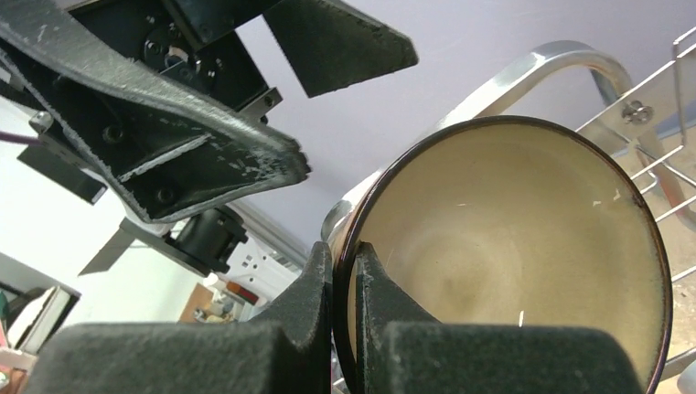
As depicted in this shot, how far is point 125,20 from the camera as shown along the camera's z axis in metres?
0.178

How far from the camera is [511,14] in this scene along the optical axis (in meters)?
0.551

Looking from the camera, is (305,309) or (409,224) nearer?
(305,309)

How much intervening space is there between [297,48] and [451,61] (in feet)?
1.503

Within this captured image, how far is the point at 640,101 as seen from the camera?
219 mm

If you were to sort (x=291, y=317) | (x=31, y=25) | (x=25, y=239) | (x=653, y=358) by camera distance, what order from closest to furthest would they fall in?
(x=291, y=317), (x=31, y=25), (x=653, y=358), (x=25, y=239)

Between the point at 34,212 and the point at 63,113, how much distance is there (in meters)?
2.784

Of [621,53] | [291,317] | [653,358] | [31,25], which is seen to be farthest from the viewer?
[621,53]

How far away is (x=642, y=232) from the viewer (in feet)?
0.532

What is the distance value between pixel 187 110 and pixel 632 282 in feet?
0.614

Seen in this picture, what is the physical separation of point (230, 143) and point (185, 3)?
10.0cm

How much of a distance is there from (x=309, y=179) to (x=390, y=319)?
0.759 metres

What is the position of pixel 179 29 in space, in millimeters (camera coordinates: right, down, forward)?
(-81, -81, 193)

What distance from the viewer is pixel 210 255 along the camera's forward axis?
0.516m

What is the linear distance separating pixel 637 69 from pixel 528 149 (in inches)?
22.17

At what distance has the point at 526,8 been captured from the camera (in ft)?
1.781

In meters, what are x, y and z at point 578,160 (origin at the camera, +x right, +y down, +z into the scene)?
(0.093, -0.015, 0.160)

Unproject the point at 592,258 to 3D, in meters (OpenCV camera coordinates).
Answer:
(0.107, 0.027, 0.171)

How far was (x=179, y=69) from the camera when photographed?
0.190m

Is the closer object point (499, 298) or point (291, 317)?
point (291, 317)

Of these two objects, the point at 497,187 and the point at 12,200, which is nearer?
the point at 497,187

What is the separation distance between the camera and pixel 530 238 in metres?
0.175

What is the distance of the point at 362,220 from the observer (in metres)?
0.131
